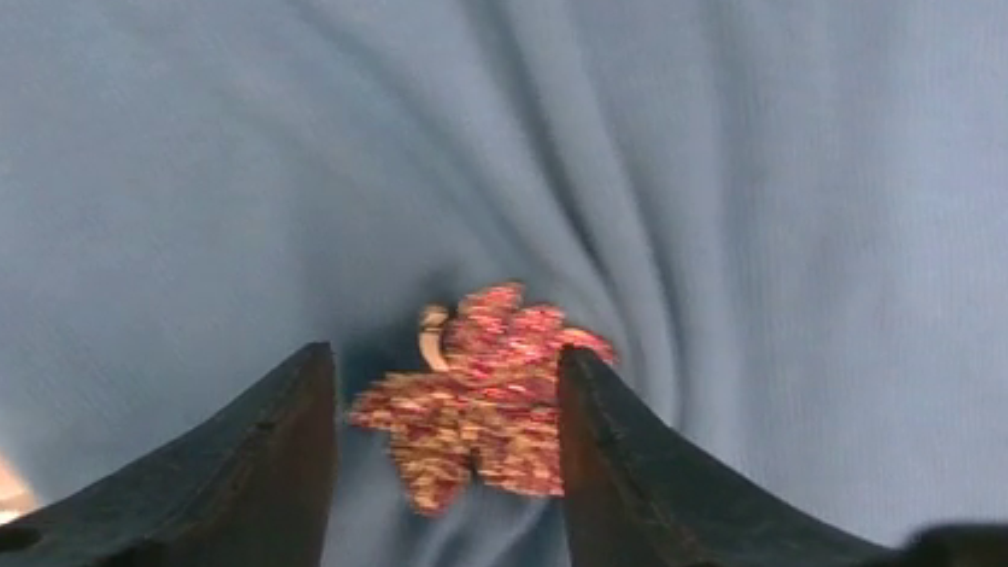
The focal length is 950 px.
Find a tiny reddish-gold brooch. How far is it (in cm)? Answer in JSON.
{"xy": [476, 416], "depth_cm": 16.7}
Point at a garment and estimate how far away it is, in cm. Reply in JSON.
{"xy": [165, 30], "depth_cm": 13.5}
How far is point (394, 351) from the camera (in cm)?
16.5
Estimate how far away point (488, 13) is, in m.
0.146
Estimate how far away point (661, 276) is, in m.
0.168
